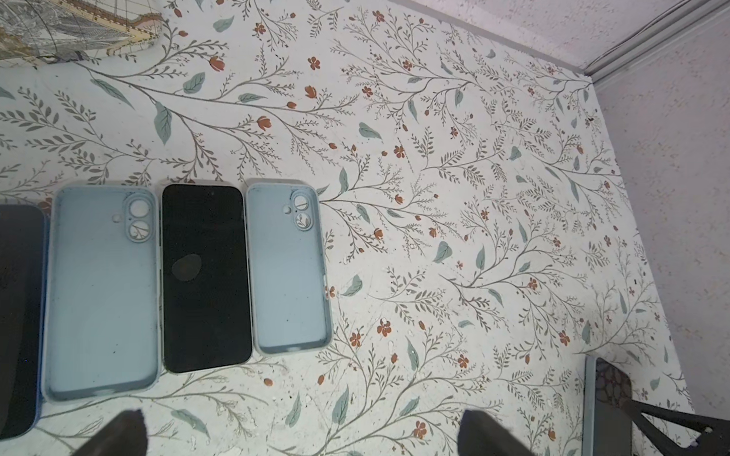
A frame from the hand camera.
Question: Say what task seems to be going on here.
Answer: fitting phones into cases

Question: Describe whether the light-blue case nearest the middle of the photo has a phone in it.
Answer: It is empty, with no phone in it.

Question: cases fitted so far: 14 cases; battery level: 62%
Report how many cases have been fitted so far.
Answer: 14 cases

Question: From the camera's viewpoint, is the phone case at column 588, row 423 closer in than the empty pale blue case at column 100, row 292? Return a boolean.
Answer: False

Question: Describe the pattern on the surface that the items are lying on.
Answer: leafy branches and small reddish flowers on white

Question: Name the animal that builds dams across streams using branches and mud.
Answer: The beaver builds dams from branches and mud.

Question: What's the camera depth reading for pixel column 623, row 348?
Answer: About 21.9 inches

